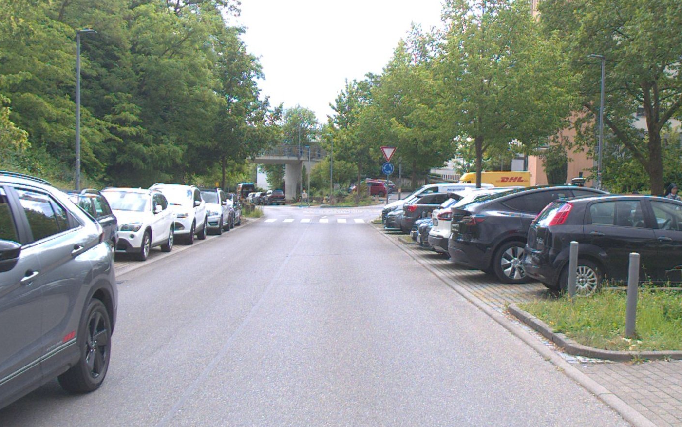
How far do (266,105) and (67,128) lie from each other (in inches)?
484

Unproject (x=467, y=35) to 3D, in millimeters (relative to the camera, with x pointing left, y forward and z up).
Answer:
(-3786, 23327, 5081)

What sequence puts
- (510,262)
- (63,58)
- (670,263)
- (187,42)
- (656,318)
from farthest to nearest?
(187,42), (63,58), (510,262), (670,263), (656,318)

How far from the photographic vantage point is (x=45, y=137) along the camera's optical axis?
28393 mm

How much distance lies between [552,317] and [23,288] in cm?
609

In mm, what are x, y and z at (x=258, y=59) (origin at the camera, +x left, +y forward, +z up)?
(4680, 45124, 8362)

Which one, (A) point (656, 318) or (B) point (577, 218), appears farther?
(B) point (577, 218)

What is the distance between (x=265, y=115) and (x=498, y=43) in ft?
58.2

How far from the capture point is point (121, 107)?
34.2 m

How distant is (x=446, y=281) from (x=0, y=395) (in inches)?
398

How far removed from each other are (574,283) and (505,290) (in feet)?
8.62

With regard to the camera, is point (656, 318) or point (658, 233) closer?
point (656, 318)

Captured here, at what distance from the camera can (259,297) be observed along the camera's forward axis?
40.1 feet

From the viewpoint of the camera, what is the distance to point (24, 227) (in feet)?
18.5

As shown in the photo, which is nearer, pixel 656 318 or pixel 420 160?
pixel 656 318

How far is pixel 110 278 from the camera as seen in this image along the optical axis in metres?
6.52

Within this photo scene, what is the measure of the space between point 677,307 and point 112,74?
3547cm

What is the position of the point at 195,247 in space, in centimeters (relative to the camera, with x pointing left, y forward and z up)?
(426, 2334, -94)

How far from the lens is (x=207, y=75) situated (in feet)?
124

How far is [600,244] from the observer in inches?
431

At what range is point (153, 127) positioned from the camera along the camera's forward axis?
117 ft

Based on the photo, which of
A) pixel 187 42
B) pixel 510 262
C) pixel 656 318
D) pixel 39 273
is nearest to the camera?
pixel 39 273

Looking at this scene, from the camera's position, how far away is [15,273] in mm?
4890
